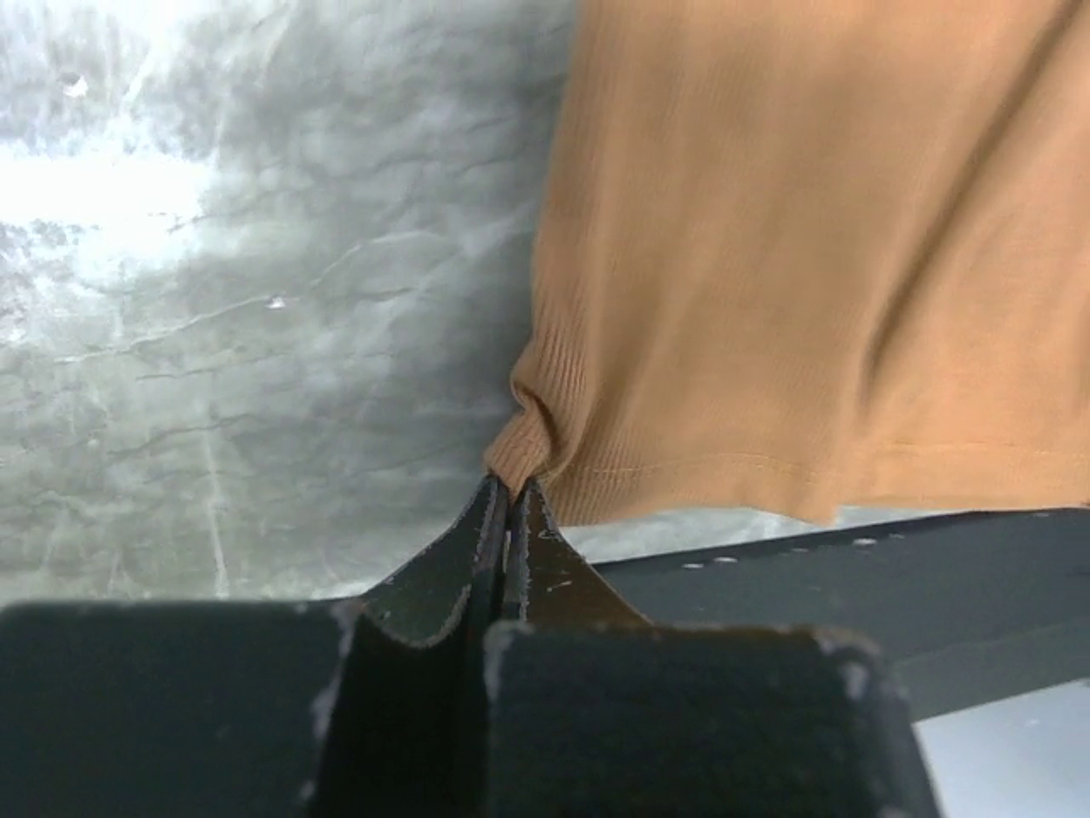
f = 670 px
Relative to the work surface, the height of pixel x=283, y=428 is 0.0 cm.
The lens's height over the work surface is 12.9 cm.
